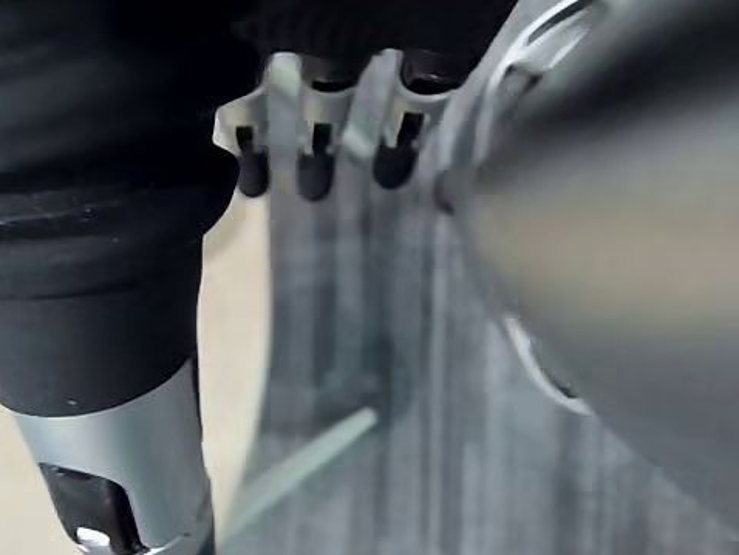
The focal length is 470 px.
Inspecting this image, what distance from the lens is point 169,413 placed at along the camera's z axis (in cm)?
6.5

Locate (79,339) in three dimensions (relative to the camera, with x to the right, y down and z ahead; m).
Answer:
(-0.034, 0.007, 0.051)

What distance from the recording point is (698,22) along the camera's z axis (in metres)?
0.13

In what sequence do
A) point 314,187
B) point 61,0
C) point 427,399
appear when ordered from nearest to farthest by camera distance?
point 61,0
point 314,187
point 427,399

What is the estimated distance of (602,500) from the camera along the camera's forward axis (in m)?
0.71

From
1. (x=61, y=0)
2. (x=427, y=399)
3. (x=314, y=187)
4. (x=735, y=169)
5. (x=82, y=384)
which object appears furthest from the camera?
(x=427, y=399)

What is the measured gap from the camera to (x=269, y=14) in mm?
58

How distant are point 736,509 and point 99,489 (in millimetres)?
167

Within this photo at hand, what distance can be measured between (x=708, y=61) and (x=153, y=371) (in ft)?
0.46

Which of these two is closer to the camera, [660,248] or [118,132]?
[118,132]

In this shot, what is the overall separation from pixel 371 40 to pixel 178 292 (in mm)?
53

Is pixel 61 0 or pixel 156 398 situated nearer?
pixel 61 0

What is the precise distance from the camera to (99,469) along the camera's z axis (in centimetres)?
6.2

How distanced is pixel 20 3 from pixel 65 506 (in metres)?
0.07

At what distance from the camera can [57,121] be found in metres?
0.04

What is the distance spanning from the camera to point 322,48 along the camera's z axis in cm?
7.9

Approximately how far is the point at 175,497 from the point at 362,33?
81 millimetres

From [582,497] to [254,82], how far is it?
0.80m

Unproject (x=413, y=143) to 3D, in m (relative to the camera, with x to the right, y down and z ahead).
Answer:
(0.015, -0.048, 0.169)

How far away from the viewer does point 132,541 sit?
0.232 feet

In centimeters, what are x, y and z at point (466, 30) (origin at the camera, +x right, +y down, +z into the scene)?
(1.7, -4.5, 8.6)

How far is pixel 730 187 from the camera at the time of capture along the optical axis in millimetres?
115
